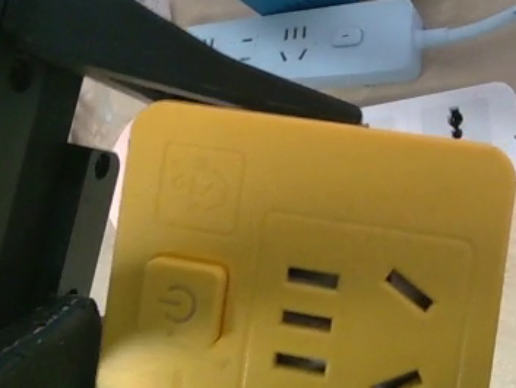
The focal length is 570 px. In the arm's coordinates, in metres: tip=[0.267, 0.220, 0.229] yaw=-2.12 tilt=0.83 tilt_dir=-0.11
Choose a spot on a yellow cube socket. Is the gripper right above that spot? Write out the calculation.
Yellow cube socket: at (344, 268)
Where the gripper would land: (333, 331)
Gap right in the picture ≈ 0.009 m
Gap up in the picture ≈ 0.009 m
Picture right, in the arm's axes = (cos(yaw), sin(yaw)) = (cos(-2.12), sin(-2.12)) = (-0.522, -0.853)
Picture up, in the arm's axes = (-sin(yaw), cos(yaw)) = (0.853, -0.522)
Move = gap right · picture right + gap up · picture up = 0.009 · (-0.522, -0.853) + 0.009 · (0.853, -0.522) = (0.003, -0.012) m
Target = tip + move = (0.267, 0.220) + (0.003, -0.012) = (0.270, 0.208) m
Distance to move = √(0.003² + (-0.012)²) = 0.012 m
Lined up (within 0.02 m)? 0.012 < 0.02, so yes
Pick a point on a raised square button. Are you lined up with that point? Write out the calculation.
Raised square button: at (186, 299)
Where the gripper would land: (333, 331)
Gap right in the picture ≈ -0.014 m
Gap up in the picture ≈ 0.004 m
Picture right, in the arm's axes = (cos(yaw), sin(yaw)) = (cos(-2.12), sin(-2.12)) = (-0.522, -0.853)
Picture up, in the arm's axes = (-sin(yaw), cos(yaw)) = (0.853, -0.522)
Move = gap right · picture right + gap up · picture up = -0.014 · (-0.522, -0.853) + 0.004 · (0.853, -0.522) = (0.011, 0.010) m
Target = tip + move = (0.267, 0.220) + (0.011, 0.010) = (0.278, 0.230) m
Distance to move = √(0.011² + 0.010²) = 0.015 m
Lined up (within 0.02 m)? 0.015 < 0.02, so yes
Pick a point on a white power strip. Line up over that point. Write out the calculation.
White power strip: at (453, 113)
Where the gripper would land: (333, 331)
Gap right in the picture ≈ -0.021 m (measured in the arm's xy plane; from this camera angle, the point appears right of the landing spot)
Gap up in the picture ≈ 0.094 m
Picture right, in the arm's axes = (cos(yaw), sin(yaw)) = (cos(-2.12), sin(-2.12)) = (-0.522, -0.853)
Picture up, in the arm's axes = (-sin(yaw), cos(yaw)) = (0.853, -0.522)
Move = gap right · picture right + gap up · picture up = -0.021 · (-0.522, -0.853) + 0.094 · (0.853, -0.522) = (0.091, -0.031) m
Target = tip + move = (0.267, 0.220) + (0.091, -0.031) = (0.358, 0.189) m
Distance to move = √(0.091² + (-0.031)²) = 0.096 m
Lined up before moving (within 0.02 m)? 0.096 ≥ 0.02, so no
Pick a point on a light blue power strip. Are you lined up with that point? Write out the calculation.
Light blue power strip: at (301, 47)
Where the gripper would land: (333, 331)
Gap right in the picture ≈ -0.111 m
Gap up in the picture ≈ 0.148 m
Picture right, in the arm's axes = (cos(yaw), sin(yaw)) = (cos(-2.12), sin(-2.12)) = (-0.522, -0.853)
Picture up, in the arm's axes = (-sin(yaw), cos(yaw)) = (0.853, -0.522)
Move = gap right · picture right + gap up · picture up = -0.111 · (-0.522, -0.853) + 0.148 · (0.853, -0.522) = (0.184, 0.017) m
Target = tip + move = (0.267, 0.220) + (0.184, 0.017) = (0.451, 0.237) m
Distance to move = √(0.184² + 0.017²) = 0.185 m
Lined up (within 0.02 m)? 0.185 ≥ 0.02, so no
